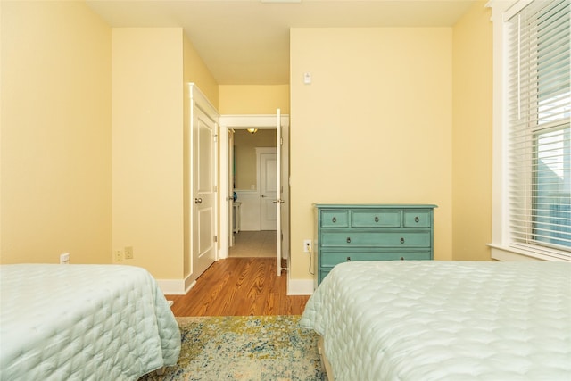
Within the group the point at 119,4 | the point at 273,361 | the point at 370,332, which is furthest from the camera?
the point at 119,4

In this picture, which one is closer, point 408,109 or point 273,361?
point 273,361

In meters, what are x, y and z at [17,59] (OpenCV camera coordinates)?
(-1.66, -0.81, 1.60)

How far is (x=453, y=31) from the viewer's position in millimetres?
2477

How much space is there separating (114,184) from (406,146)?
2852 millimetres

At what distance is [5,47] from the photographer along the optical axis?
1534mm

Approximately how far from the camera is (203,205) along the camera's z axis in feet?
10.5

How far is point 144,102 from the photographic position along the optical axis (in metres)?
2.51

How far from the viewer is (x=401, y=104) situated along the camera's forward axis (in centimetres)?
251

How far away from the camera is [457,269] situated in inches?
44.0

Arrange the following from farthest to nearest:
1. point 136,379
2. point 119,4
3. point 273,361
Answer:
1. point 119,4
2. point 273,361
3. point 136,379

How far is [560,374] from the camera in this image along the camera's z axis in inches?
18.0

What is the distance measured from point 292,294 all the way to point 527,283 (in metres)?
1.87

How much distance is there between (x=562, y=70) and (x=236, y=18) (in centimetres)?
240

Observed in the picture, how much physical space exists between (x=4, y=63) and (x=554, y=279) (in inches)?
115

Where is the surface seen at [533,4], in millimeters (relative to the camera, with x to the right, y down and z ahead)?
(1625, -1214, 1694)

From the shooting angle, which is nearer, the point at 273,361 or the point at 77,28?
the point at 273,361

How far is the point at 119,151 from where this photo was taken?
8.24 feet

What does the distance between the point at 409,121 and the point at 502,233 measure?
47.9 inches

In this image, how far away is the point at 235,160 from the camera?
21.3ft

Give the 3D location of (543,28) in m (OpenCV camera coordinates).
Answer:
(1.63, -1.02, 1.63)

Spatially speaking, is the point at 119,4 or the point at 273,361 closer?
the point at 273,361

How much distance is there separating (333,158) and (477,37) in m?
1.53
